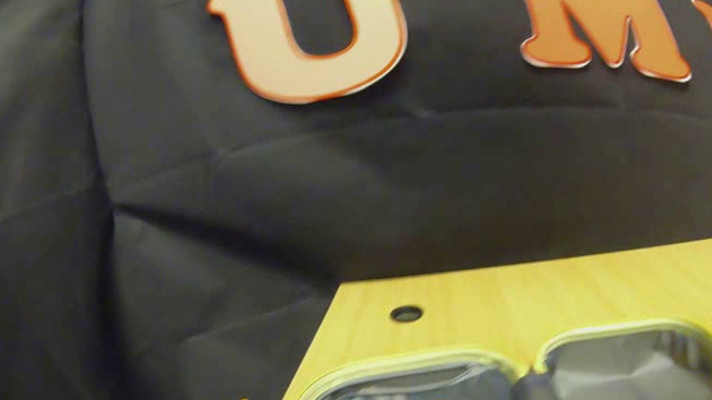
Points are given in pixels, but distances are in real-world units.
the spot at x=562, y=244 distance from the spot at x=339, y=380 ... 50cm
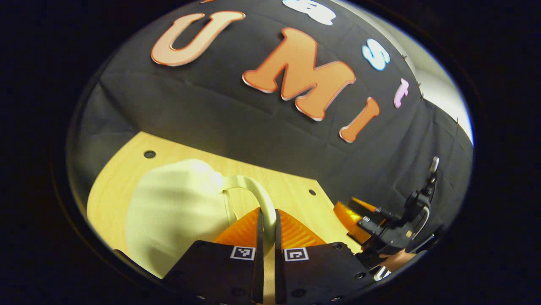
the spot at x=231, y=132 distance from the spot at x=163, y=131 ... 34cm
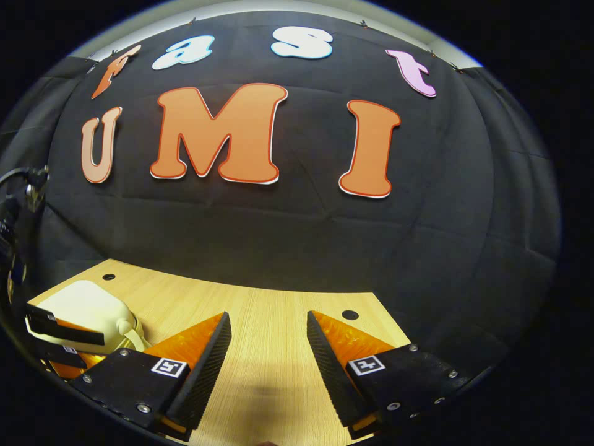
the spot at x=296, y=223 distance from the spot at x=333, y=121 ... 31cm
